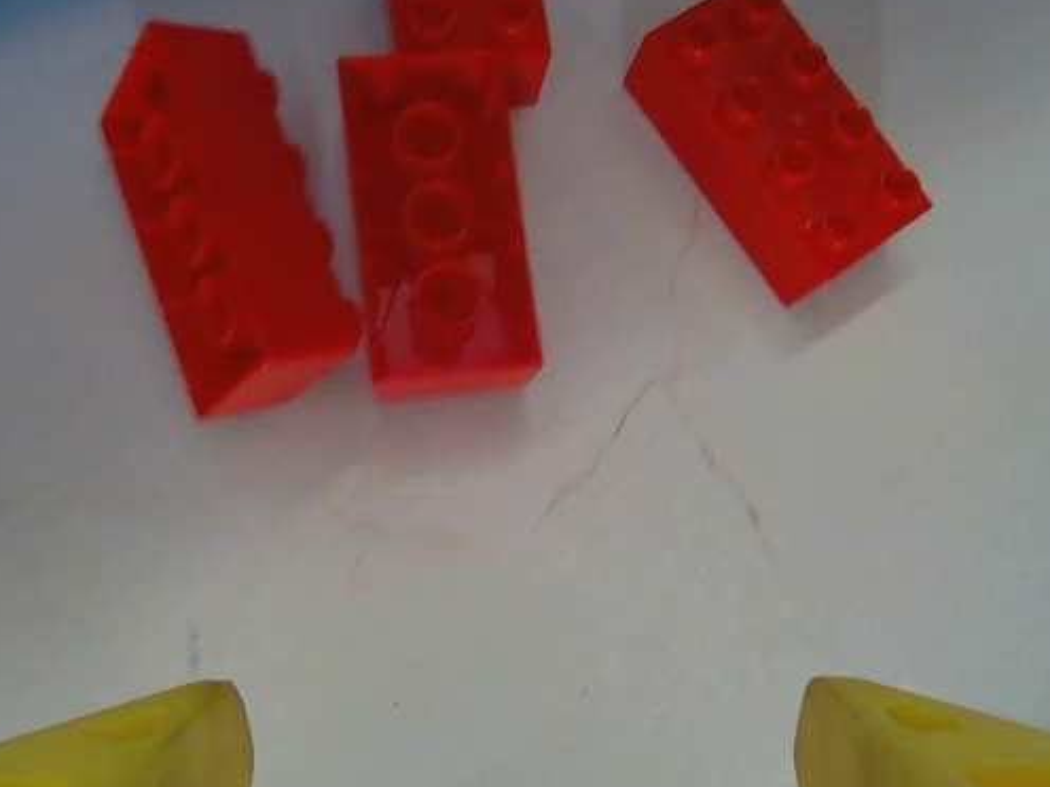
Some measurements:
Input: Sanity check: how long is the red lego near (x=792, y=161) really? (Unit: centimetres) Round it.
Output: 6 cm
